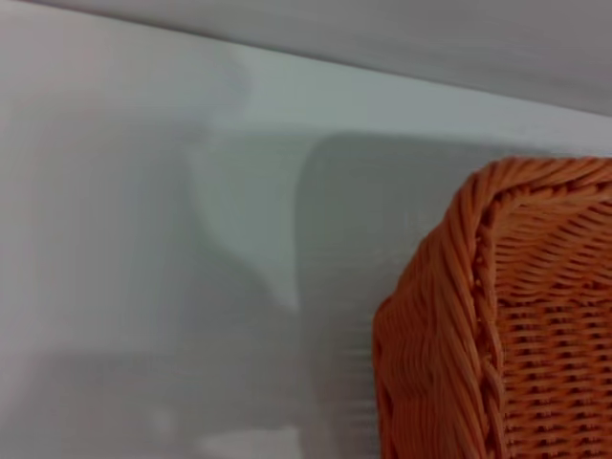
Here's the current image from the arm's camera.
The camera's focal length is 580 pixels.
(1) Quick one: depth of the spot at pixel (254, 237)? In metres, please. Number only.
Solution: 0.247
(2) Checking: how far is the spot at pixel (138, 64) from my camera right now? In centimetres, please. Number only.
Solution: 24.2
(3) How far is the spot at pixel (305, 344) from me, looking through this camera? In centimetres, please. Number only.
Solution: 24.7
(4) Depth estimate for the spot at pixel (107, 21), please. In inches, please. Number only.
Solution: 9.5
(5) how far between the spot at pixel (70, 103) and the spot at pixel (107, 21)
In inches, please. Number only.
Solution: 1.6
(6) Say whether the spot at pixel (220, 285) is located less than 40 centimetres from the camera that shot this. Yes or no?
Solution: yes
